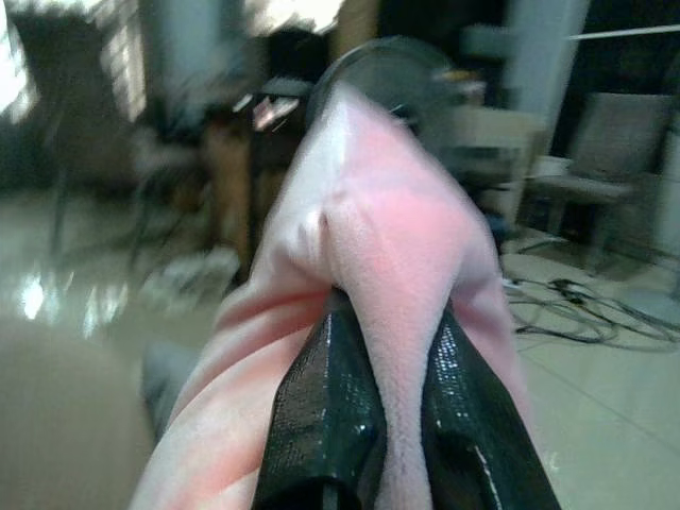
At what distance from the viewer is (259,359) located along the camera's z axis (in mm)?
98

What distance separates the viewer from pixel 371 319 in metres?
0.067

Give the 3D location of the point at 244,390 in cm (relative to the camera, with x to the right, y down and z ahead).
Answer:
(-2.1, 2.9, 9.2)

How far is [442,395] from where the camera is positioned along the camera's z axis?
58mm

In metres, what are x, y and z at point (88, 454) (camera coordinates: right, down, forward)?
(-0.193, 0.150, 0.325)

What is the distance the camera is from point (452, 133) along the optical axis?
100.4 cm

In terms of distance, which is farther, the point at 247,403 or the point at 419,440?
the point at 247,403

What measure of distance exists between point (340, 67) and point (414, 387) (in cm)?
94.9

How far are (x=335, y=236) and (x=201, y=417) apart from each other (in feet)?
0.168

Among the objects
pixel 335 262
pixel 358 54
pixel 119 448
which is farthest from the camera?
pixel 358 54

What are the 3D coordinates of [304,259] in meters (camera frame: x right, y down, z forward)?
(-0.009, 0.001, 0.099)

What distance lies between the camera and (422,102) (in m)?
0.968

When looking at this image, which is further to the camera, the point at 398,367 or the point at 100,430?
the point at 100,430

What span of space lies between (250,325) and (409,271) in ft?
0.196

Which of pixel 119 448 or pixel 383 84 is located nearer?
pixel 119 448

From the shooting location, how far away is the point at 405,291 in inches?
2.68

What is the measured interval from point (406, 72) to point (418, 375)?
0.989 m

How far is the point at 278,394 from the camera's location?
0.213 feet

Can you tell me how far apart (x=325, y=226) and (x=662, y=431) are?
3.645ft

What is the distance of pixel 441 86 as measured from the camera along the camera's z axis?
3.243ft

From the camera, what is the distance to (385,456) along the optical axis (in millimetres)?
59

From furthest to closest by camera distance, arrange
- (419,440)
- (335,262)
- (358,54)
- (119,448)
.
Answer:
1. (358,54)
2. (119,448)
3. (335,262)
4. (419,440)

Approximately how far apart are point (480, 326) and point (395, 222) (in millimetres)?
33
